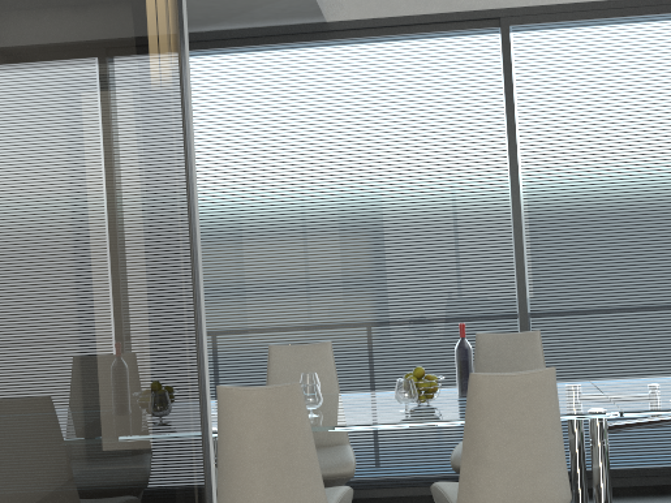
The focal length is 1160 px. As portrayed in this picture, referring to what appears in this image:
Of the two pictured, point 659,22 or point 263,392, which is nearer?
point 263,392

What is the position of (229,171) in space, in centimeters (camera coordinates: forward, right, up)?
(661, -60, 46)

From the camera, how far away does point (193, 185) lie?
3.23m

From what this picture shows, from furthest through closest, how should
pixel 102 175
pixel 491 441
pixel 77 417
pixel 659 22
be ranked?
pixel 659 22 → pixel 491 441 → pixel 102 175 → pixel 77 417

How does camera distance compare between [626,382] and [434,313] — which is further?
[434,313]

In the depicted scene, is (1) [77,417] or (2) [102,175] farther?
(2) [102,175]

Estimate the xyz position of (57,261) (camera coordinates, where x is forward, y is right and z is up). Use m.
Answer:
(2.03, -0.49, -0.02)

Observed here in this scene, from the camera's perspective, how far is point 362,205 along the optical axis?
6.53m

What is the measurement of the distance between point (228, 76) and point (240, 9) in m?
0.63

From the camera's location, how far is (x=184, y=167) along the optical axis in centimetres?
314

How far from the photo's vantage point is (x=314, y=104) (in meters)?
6.53

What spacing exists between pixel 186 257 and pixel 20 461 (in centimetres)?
136

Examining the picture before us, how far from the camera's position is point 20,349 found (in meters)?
1.82

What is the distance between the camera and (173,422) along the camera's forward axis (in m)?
2.84

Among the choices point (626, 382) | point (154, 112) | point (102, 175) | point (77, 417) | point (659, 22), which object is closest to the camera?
point (77, 417)

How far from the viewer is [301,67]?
657cm

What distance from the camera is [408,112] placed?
21.4 feet

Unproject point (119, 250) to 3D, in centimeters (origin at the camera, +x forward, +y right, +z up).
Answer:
(243, -46, 0)

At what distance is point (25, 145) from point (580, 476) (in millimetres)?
3937

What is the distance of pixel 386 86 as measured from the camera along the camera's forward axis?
6.50 meters

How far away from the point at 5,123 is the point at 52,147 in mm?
225

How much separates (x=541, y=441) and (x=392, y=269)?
2.46 meters

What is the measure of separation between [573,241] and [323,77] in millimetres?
1680
